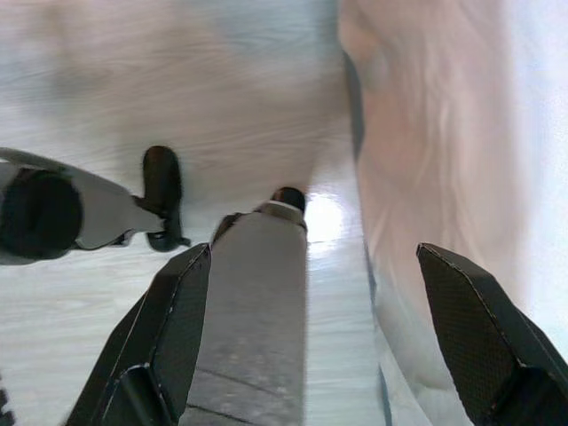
What's the straight distance from the surface at x=177, y=246 over to the surface at x=77, y=244?
Options: 5.0 in | 1.1 in | 2.3 in | 10.8 in
-> 10.8 in
What's the straight distance from the surface at x=445, y=314 over to the surface at x=449, y=259?
Options: 0.6 in | 1.3 in
-> 0.6 in
What's the straight distance from the surface at x=64, y=47 over to the surface at x=189, y=344?
Options: 7.9 in | 12.1 in | 28.3 in | 18.5 in
-> 28.3 in
Tell me how much more distant the surface at x=64, y=47 is than the surface at x=189, y=344.
Options: 31.5 in | 70.4 in | 21.1 in | 47.1 in
-> 21.1 in
Find out if the surface at x=97, y=380 is farther than 1.2 in from the camera
Options: No | Yes
-> Yes
Guess how far the surface at x=177, y=246 is from the lens.
Options: 71.0 in | 42.2 in | 119.6 in | 25.1 in
-> 25.1 in
Which lies at a shorter distance from the camera: the surface at x=449, y=259 or the surface at x=77, y=244?
Options: the surface at x=77, y=244 | the surface at x=449, y=259
-> the surface at x=449, y=259
